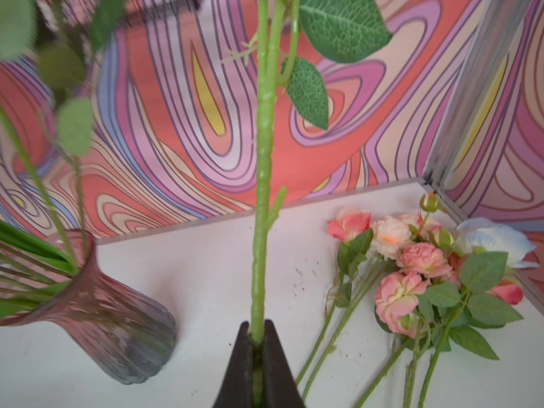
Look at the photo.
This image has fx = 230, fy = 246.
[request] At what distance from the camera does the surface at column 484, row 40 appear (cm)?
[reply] 39 centimeters.
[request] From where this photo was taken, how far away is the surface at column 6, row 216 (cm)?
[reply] 48 centimeters.
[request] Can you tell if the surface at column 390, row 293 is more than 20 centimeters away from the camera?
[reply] Yes.
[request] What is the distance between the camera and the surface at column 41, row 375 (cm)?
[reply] 34 centimeters.
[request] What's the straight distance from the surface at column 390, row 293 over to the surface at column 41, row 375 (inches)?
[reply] 22 inches.
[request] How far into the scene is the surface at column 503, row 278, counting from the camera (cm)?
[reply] 32 centimeters.
